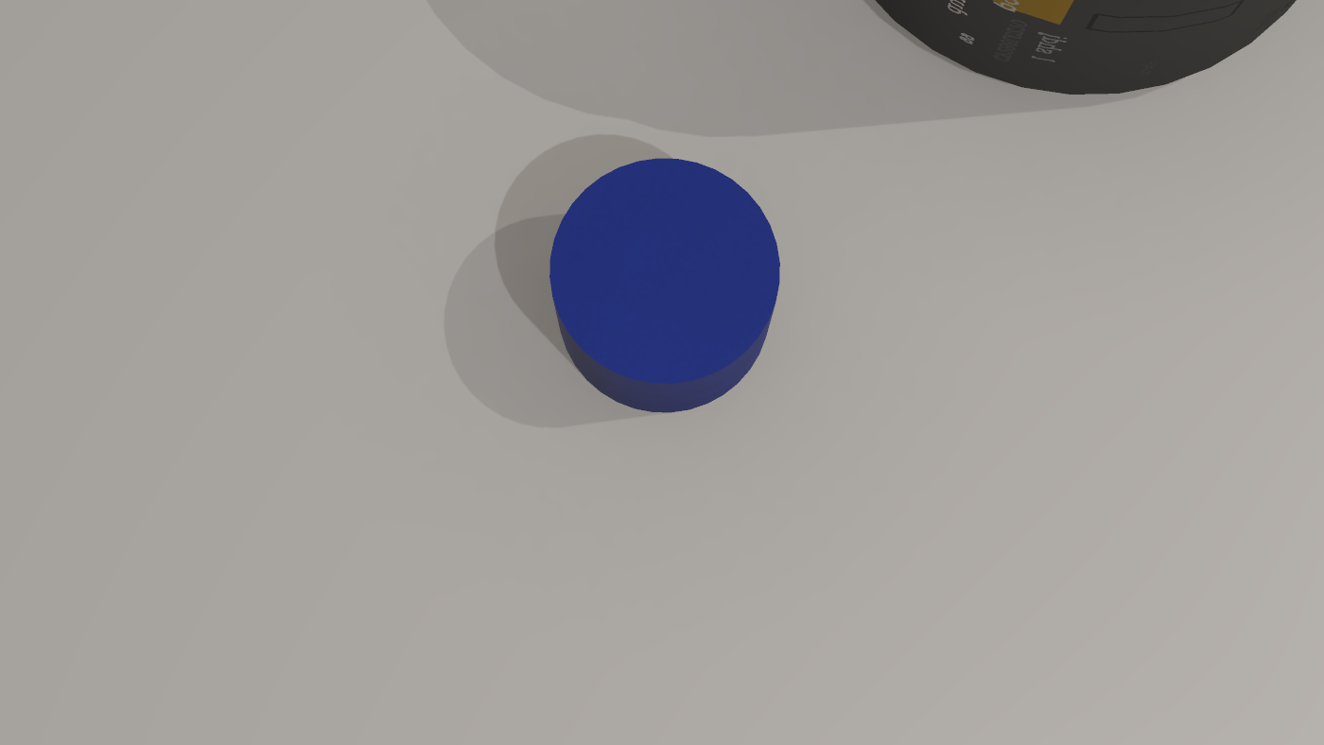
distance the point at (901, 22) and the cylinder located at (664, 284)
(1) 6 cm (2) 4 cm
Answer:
(1)
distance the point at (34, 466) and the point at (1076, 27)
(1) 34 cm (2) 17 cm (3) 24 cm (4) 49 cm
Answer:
(2)
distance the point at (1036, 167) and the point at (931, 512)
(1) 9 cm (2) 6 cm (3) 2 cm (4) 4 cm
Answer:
(2)
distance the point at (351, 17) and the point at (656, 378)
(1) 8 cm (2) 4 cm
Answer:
(1)
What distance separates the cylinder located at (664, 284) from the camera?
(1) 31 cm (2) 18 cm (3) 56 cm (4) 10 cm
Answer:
(1)
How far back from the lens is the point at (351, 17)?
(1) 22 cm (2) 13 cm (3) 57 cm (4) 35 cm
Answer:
(4)
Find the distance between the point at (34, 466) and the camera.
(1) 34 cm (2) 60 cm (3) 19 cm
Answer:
(1)
